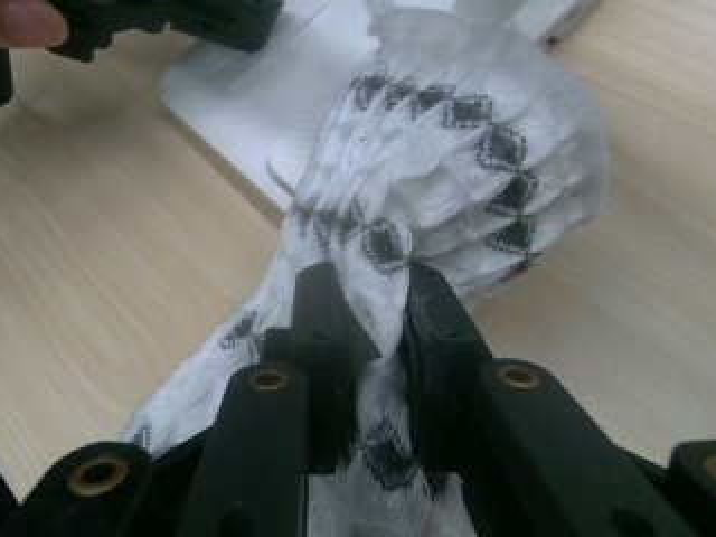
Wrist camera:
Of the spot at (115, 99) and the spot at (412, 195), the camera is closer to the spot at (412, 195).
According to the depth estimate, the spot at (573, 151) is 4.0 inches from the camera.
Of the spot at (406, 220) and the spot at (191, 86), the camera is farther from the spot at (191, 86).
